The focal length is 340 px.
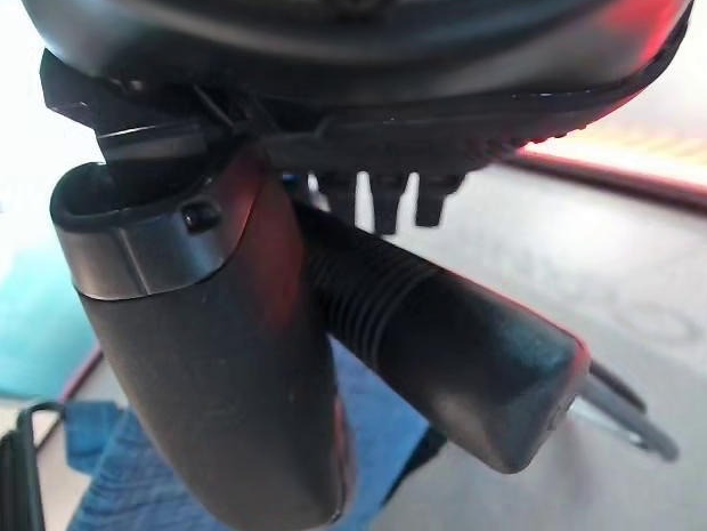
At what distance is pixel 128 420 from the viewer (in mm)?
100

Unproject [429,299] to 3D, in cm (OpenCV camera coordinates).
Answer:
(1.6, 0.7, 7.4)

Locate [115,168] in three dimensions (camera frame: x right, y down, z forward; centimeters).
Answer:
(-3.6, -1.5, 5.4)

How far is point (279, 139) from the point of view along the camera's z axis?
6.2cm

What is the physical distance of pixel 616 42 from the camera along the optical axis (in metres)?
0.049

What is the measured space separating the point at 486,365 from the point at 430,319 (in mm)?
14

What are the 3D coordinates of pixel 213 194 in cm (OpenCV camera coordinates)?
(-2.1, -1.1, 5.3)

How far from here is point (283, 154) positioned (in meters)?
0.066

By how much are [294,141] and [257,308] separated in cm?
3.1

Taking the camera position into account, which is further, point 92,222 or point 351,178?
point 351,178

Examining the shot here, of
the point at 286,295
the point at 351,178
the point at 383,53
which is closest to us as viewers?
the point at 383,53

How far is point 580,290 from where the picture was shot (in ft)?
1.836

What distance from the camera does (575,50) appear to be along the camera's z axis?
4.9 centimetres

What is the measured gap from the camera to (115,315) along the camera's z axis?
0.182 feet

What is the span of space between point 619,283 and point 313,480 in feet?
2.033

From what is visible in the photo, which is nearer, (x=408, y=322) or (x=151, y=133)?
(x=151, y=133)

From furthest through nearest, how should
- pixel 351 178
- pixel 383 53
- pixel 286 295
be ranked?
pixel 351 178
pixel 286 295
pixel 383 53

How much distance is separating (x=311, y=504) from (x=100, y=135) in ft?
0.267

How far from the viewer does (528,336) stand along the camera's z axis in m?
0.066

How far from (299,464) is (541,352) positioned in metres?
0.054

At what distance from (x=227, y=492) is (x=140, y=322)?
0.137ft

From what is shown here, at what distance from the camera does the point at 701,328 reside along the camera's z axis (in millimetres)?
440

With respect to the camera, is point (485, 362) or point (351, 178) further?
point (351, 178)
